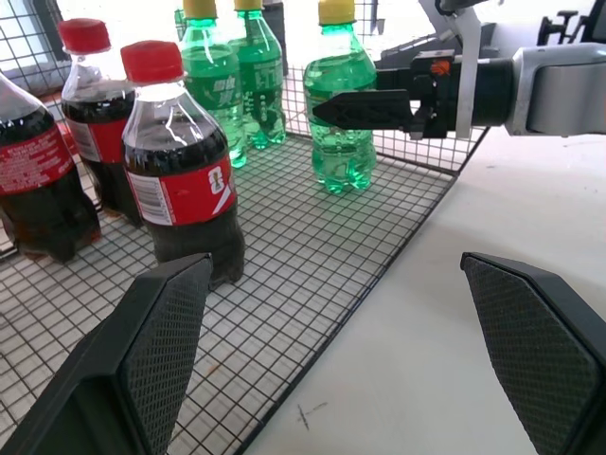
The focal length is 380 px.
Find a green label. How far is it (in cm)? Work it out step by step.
Location: (215, 94)
Edge pixels: (212, 77), (213, 109)
Apparent size = √((213 - 212)² + (109 - 77)²) = 32 px
Physical size ≈ 2.9 cm
Distance from the camera = focal length · physical size / apparent size = 380 · 2.9 / 32 = 34.4 cm
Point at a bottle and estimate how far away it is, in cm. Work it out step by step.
Location: (177, 165)
Edge pixels: (128, 174), (228, 155)
Apparent size = √((228 - 128)² + (174 - 155)²) = 102 px
Physical size ≈ 5.8 cm
Distance from the camera = focal length · physical size / apparent size = 380 · 5.8 / 102 = 21.6 cm
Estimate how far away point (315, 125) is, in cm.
32.9
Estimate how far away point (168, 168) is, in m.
0.208
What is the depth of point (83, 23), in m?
0.248
